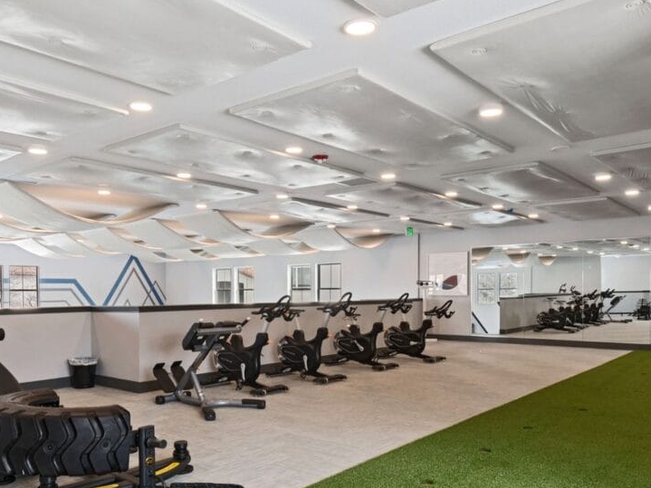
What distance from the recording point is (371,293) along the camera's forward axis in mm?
16334

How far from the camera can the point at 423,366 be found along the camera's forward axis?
9.62m

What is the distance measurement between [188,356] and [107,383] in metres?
1.05

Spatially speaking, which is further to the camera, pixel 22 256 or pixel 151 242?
pixel 22 256

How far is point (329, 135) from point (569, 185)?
15.1 feet

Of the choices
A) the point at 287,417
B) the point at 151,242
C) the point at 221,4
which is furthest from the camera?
the point at 151,242

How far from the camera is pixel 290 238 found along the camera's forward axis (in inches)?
584

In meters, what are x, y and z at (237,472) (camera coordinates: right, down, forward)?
(-0.62, 1.60, 3.97)

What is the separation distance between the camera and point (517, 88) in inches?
194

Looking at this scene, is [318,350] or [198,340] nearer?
[198,340]

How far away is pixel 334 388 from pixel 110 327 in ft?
9.58

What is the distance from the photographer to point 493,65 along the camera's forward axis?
4504mm

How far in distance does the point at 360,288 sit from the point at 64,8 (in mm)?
13418

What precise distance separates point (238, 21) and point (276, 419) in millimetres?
3604

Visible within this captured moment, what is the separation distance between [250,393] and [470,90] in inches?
163

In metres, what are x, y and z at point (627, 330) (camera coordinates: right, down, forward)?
(7.10, 2.11, 14.24)

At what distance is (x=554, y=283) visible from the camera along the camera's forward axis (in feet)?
49.3

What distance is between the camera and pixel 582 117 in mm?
5771

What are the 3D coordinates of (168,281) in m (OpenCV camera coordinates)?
(-5.98, 1.47, 22.02)

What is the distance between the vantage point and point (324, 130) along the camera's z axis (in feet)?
20.1

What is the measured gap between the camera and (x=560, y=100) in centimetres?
526

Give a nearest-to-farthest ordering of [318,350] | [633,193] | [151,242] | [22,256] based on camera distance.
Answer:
1. [318,350]
2. [633,193]
3. [151,242]
4. [22,256]
